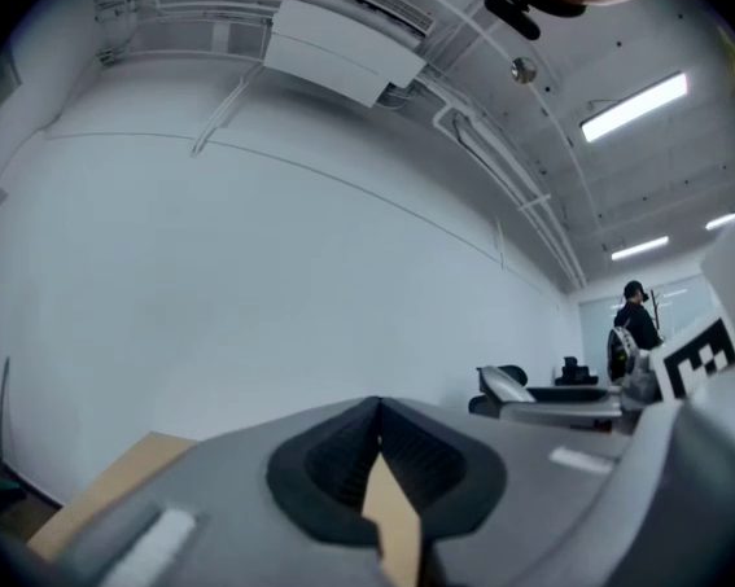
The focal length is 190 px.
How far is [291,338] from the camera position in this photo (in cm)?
79.5

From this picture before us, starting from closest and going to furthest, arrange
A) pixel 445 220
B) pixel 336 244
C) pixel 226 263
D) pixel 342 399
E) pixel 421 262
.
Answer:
pixel 226 263
pixel 342 399
pixel 336 244
pixel 421 262
pixel 445 220

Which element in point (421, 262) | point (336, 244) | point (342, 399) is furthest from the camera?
point (421, 262)

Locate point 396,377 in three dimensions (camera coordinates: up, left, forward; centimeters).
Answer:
(-45.3, -15.4, 99.3)

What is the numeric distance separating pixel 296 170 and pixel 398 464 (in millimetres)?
1296

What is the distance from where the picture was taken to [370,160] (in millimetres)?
1321

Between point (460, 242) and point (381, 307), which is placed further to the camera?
point (460, 242)

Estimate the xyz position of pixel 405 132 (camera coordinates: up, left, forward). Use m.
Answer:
(1.666, -0.382, 1.699)

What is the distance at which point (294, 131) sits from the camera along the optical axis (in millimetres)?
1066

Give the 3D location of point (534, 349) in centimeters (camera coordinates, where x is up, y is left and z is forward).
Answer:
(-70.1, -216.3, 201.9)

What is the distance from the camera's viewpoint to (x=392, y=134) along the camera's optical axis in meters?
1.580

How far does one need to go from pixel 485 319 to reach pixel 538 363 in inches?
59.92

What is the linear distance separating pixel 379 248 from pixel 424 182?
95.5 cm

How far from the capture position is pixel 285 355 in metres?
0.768

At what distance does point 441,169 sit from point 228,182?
1940 millimetres

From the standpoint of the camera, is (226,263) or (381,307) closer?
(226,263)

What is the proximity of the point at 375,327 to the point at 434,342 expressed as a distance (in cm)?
44.8

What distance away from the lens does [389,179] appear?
53.71 inches

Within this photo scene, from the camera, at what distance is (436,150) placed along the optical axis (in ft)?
6.215

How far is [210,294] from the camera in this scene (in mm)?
677

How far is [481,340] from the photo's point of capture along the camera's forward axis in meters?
1.451

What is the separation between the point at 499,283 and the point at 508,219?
1.374 metres

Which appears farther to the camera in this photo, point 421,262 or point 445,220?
point 445,220
